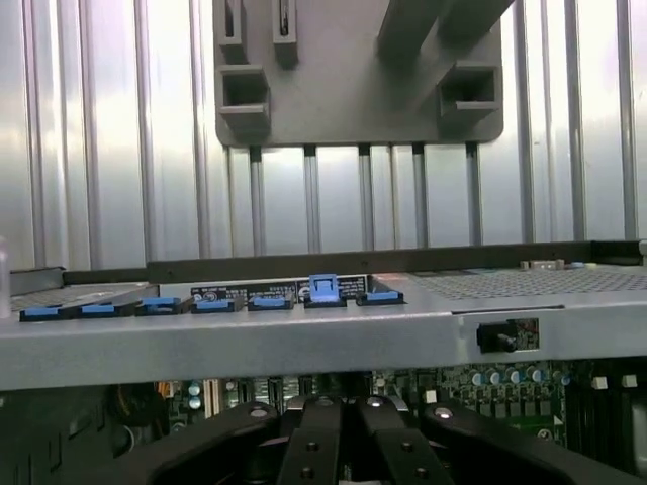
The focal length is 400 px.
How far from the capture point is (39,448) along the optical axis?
0.16 metres

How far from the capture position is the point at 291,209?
0.29 m

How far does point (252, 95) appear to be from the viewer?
26.3 centimetres

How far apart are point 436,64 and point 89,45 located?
252mm

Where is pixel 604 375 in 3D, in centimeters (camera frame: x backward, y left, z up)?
(-26.1, -18.7, -8.5)

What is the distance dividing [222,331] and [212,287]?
0.515 feet

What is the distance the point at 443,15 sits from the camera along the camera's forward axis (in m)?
0.28

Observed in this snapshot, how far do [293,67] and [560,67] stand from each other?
0.658 ft

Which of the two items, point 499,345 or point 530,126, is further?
point 530,126

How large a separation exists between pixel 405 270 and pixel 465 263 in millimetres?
42

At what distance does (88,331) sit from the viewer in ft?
0.39

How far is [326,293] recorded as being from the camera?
152mm

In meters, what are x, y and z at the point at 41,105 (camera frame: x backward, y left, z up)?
(-0.283, 0.202, 0.102)

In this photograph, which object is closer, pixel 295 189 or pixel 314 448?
pixel 314 448

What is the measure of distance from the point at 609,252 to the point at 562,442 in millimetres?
135

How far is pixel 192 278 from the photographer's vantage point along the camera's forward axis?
27.2cm

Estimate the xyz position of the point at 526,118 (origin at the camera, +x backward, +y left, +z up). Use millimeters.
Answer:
(-295, -152, 96)

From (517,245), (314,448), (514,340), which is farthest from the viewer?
(517,245)

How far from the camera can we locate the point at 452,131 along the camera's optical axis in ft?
0.95

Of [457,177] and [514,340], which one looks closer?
[514,340]

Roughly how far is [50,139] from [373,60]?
0.790 feet

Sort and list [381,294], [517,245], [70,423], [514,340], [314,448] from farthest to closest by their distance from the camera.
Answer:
[517,245] → [70,423] → [381,294] → [514,340] → [314,448]

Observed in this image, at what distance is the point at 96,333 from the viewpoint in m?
0.12
